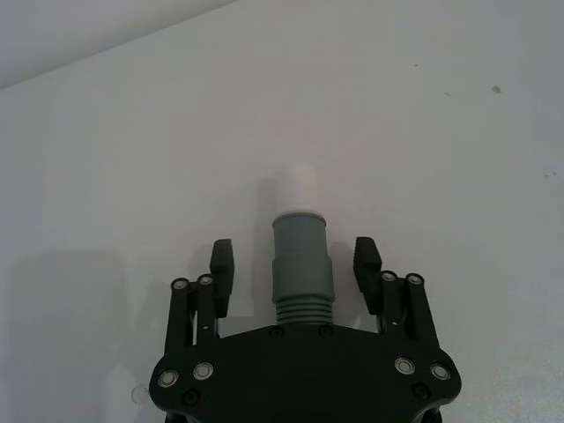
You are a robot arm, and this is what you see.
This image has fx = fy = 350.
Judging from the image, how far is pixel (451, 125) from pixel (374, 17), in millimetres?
106
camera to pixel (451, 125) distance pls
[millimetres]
219
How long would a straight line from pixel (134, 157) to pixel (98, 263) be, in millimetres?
64
